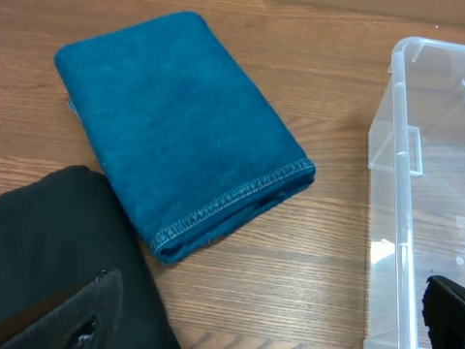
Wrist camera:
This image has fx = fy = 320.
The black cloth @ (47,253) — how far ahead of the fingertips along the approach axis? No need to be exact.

158 millimeters

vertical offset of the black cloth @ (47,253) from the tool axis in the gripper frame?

down: 121 millimeters

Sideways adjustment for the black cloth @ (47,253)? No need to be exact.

left: 208 millimeters

